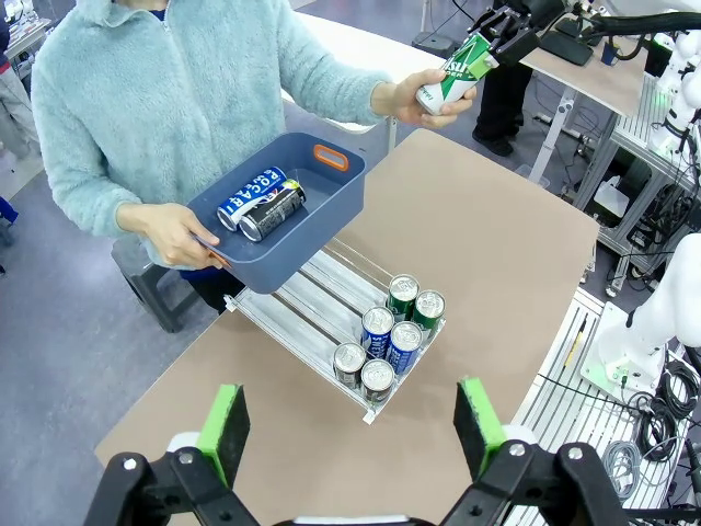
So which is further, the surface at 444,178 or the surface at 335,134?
the surface at 335,134

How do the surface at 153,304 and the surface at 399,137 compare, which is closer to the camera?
the surface at 153,304

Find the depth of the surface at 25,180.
2.36 m

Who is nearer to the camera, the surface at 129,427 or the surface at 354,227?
the surface at 129,427

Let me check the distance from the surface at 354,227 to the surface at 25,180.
3.08 m

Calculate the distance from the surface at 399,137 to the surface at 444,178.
1.57 m

